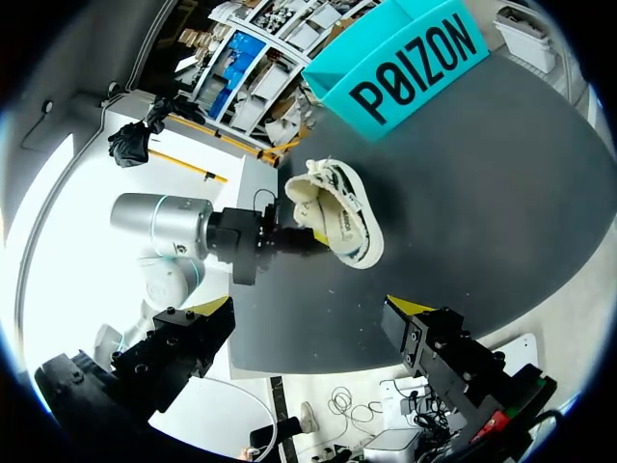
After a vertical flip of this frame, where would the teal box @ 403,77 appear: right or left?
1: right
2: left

1: right

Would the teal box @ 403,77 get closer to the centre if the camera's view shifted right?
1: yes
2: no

1: yes

